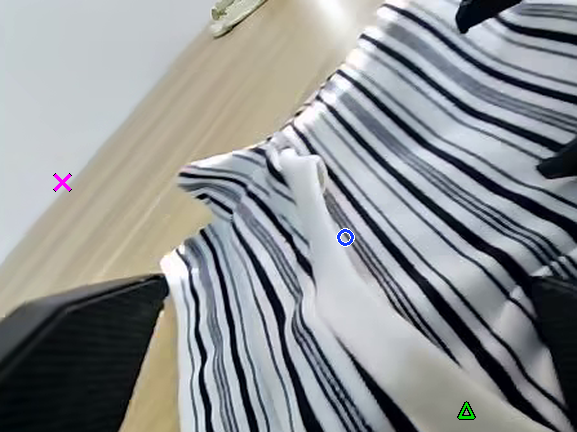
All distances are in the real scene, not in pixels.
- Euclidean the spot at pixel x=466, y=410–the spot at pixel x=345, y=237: 8.3 cm
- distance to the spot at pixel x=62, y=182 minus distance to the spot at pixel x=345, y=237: 45.1 cm
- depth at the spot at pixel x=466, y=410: 8.9 cm
